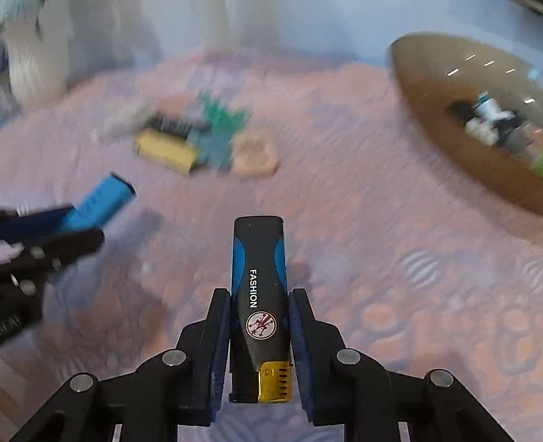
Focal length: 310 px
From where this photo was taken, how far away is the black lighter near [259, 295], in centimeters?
11.4
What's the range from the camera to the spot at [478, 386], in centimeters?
12.5
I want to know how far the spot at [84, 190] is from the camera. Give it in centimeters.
24.0
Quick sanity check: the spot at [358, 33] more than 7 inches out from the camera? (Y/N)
Y
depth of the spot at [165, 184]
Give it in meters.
0.237
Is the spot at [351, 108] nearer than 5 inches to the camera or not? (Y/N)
N
